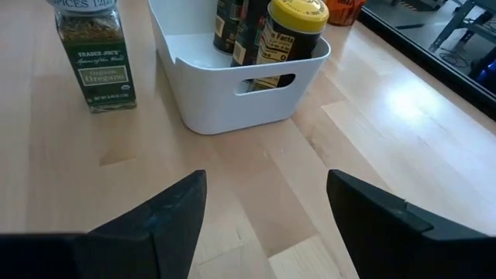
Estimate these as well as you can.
What move, in centimeters along the camera axes (x right, y down, z forward), would bring the gripper's fingertips exactly to the jar? (-12.9, -8.1, 8.3)
